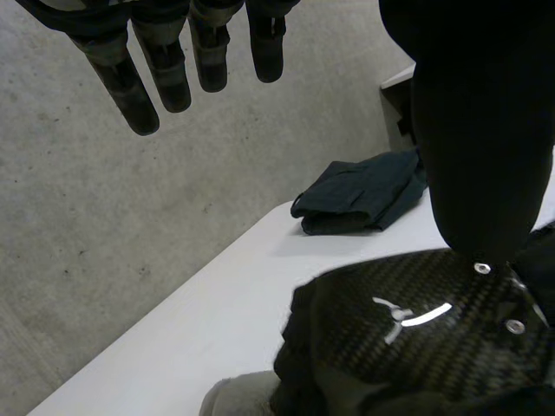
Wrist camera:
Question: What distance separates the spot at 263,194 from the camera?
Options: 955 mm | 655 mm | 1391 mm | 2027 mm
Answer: 955 mm

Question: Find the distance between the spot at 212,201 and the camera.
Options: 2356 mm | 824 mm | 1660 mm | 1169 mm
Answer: 824 mm

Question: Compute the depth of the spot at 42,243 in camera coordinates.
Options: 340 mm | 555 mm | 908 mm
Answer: 555 mm

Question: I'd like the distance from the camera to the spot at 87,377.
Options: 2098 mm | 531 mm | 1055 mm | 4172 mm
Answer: 531 mm

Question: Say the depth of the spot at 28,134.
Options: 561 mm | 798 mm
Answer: 561 mm

